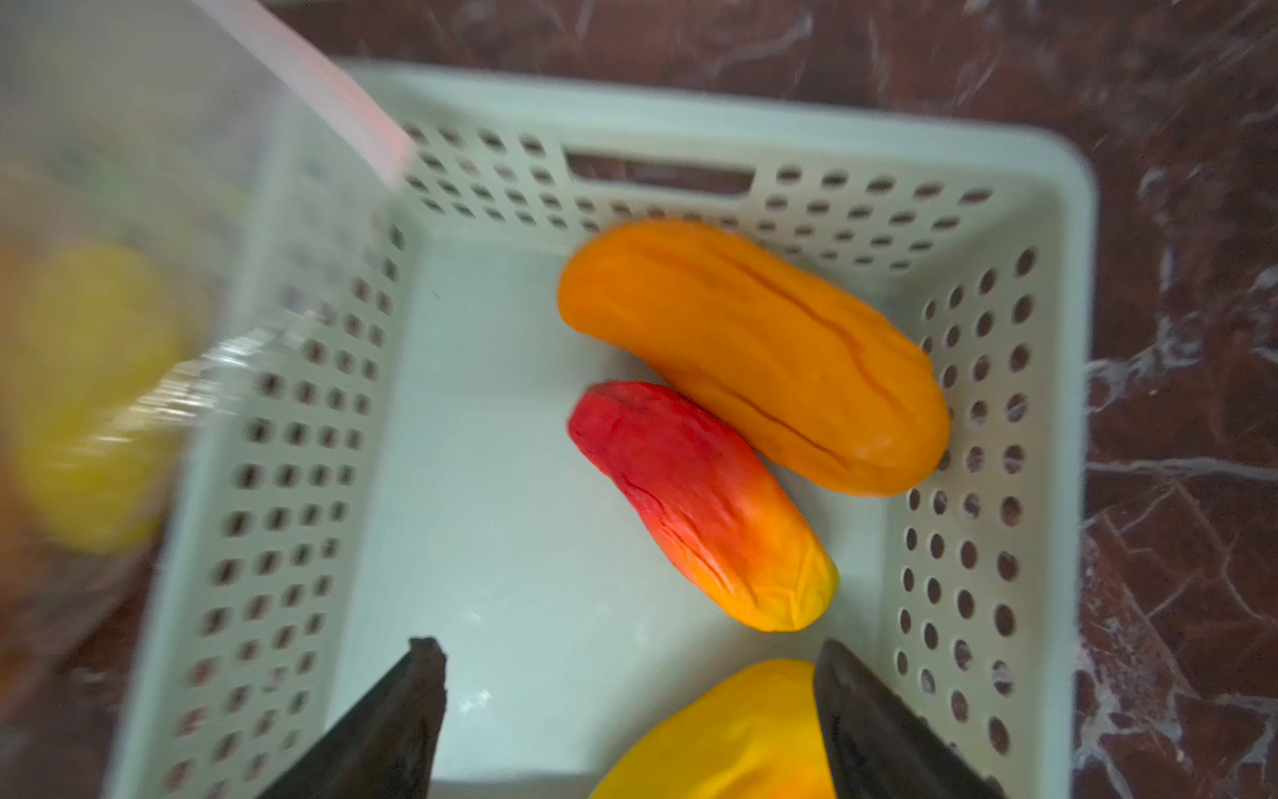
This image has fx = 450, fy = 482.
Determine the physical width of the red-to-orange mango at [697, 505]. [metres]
0.049 m

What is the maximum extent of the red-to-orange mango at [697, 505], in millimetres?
113 mm

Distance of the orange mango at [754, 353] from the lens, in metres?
0.155 m

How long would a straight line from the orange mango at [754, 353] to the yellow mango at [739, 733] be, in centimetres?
12.0 cm

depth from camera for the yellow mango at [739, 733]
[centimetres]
15.2 cm

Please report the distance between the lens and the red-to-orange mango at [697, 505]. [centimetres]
16.3 cm

